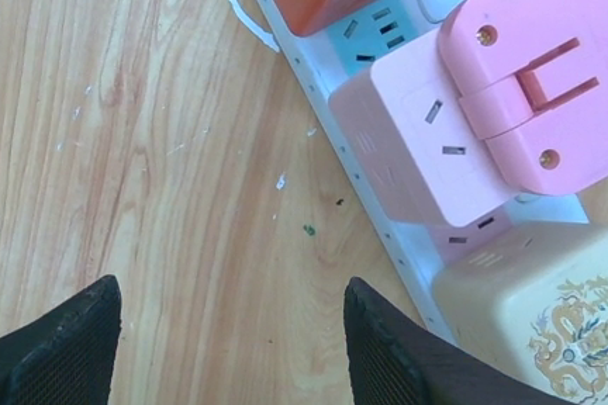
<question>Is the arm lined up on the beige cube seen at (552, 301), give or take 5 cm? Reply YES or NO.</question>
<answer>NO.</answer>
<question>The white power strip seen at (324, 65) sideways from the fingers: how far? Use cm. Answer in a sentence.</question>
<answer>It comes to 3.3 cm right.</answer>
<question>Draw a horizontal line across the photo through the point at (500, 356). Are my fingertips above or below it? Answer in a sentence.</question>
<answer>In the photo, the fingertips are above the point at (500, 356).</answer>
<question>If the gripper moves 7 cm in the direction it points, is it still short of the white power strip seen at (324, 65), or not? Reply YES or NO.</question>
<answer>YES.</answer>
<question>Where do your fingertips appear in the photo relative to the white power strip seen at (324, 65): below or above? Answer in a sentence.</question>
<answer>The fingertips appear below the white power strip seen at (324, 65) in the photo.</answer>
